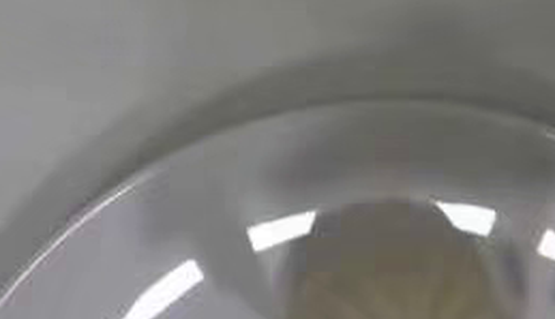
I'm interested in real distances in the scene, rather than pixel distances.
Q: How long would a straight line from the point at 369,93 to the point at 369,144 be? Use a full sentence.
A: Going straight from the point at 369,93 to the point at 369,144 covers 2.8 centimeters.
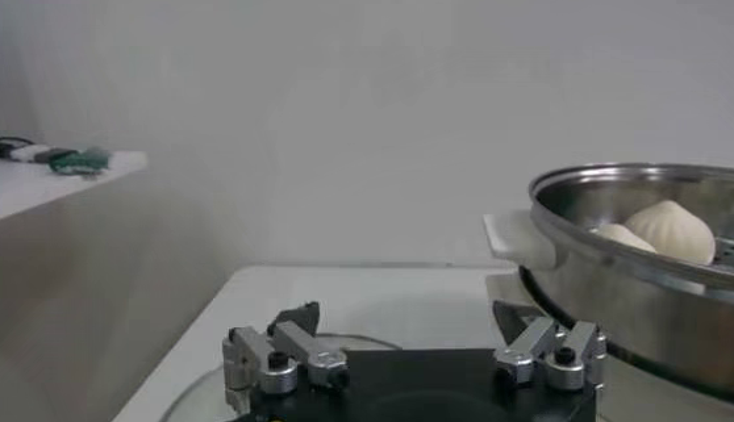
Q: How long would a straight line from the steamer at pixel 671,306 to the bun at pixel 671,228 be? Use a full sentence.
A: Going straight from the steamer at pixel 671,306 to the bun at pixel 671,228 covers 18.1 centimeters.
